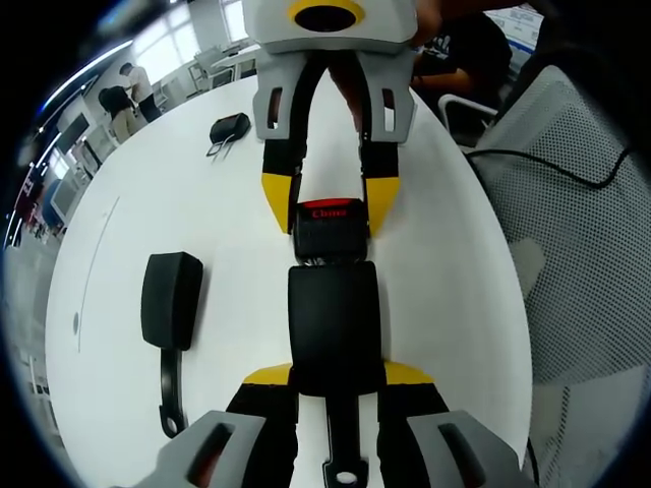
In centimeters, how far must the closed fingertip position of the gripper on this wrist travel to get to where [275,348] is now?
4.4

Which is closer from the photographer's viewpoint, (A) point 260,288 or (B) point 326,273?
(B) point 326,273

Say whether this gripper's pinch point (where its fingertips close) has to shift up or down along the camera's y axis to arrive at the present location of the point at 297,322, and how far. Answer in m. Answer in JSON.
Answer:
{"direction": "up", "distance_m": 0.027}

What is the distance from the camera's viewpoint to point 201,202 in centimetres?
18.0

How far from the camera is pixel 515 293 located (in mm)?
130

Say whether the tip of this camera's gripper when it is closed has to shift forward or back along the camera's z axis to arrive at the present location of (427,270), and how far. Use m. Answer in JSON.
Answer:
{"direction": "forward", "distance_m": 0.027}

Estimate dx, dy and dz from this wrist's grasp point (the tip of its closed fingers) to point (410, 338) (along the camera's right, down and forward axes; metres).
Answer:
(0.043, -0.009, 0.009)

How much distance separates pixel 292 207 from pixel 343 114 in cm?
17.8

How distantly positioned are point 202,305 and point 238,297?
0.106ft

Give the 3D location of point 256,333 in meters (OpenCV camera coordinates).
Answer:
(-0.052, 0.048, 0.129)

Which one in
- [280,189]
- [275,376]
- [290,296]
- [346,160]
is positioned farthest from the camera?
[346,160]

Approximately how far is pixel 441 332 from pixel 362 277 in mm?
70

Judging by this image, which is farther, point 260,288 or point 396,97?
point 260,288

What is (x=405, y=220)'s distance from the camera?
0.160 m

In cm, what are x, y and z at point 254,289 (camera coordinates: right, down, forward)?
(-5.7, 2.0, 14.2)

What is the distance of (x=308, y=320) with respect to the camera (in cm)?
10.4

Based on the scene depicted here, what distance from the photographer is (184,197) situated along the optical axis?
0.187 m

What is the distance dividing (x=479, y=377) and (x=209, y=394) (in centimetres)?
18.9

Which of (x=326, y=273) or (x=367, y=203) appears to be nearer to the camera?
(x=326, y=273)

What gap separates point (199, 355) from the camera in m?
0.123

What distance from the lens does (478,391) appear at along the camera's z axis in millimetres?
104

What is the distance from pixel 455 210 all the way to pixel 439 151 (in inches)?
3.31

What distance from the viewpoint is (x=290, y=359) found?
0.122 meters

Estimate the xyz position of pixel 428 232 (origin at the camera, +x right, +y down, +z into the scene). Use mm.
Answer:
(71, -22, 155)

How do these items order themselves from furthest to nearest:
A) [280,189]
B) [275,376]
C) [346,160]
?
[346,160] > [280,189] > [275,376]

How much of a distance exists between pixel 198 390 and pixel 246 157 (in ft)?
0.750

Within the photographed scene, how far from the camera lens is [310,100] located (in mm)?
116
